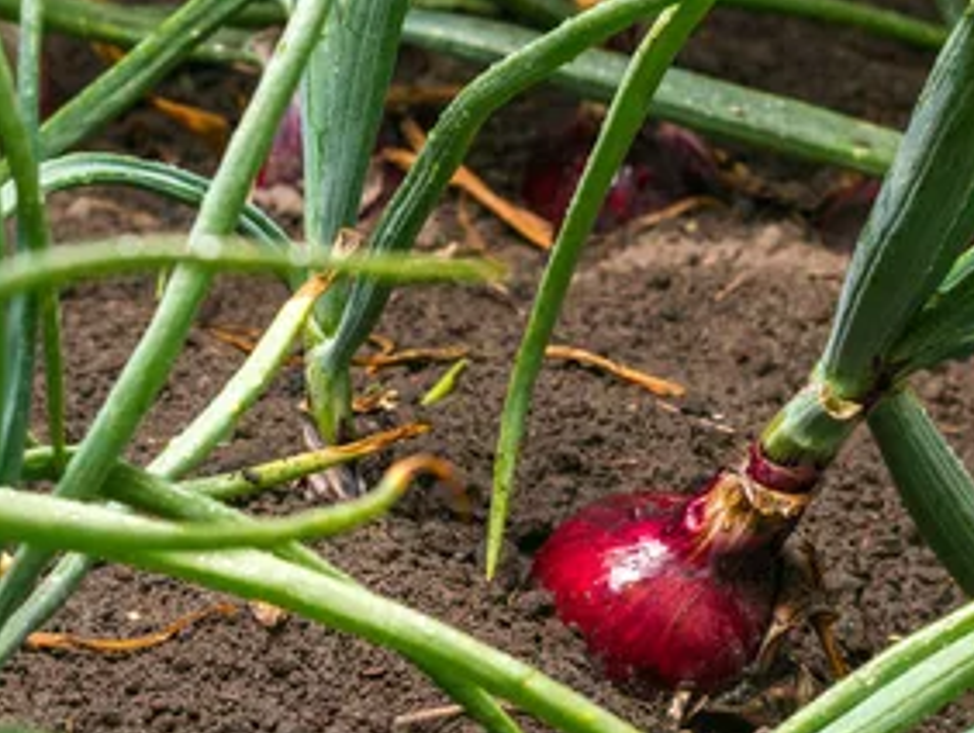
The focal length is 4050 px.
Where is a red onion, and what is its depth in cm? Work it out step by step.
Pixel: (678, 575)
Edges: (571, 627), (816, 482)
Size in pixels = √((816 - 571)² + (627 - 482)²) = 285 px
True size ≈ 7.2 cm
Depth = focal length · true size / size in pixels = 4050 · 7.2 / 285 = 102.3 cm
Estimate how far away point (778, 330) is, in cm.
119.4
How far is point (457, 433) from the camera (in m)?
1.090
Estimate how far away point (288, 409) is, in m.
1.075
